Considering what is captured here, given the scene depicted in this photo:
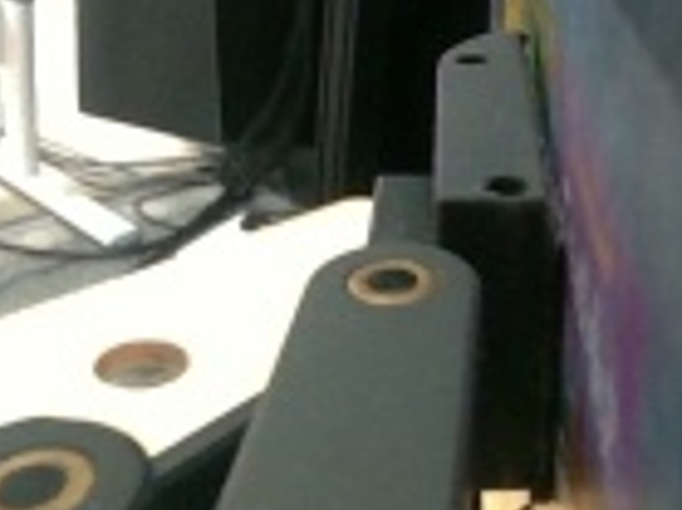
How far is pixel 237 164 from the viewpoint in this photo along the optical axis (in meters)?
2.079

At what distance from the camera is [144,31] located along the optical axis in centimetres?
208.5

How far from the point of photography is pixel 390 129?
6.118 feet

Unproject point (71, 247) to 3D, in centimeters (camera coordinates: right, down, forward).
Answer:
(-47.2, -2.0, 200.3)

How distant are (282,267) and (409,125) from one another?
46.69 inches

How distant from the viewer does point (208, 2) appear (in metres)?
1.891

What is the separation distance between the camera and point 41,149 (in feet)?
7.759

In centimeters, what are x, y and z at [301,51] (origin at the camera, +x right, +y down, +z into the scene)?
(-6.6, -36.3, 189.0)

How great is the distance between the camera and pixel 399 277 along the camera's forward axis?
3.43 inches

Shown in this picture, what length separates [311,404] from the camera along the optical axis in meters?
0.072

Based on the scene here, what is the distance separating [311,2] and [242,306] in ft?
4.137

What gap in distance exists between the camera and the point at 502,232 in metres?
0.097

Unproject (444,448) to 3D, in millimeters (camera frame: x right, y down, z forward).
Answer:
(7, 12, 67)

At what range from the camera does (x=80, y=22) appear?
88.70 inches

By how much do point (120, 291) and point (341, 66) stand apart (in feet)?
3.721

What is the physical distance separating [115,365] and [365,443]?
0.538 meters
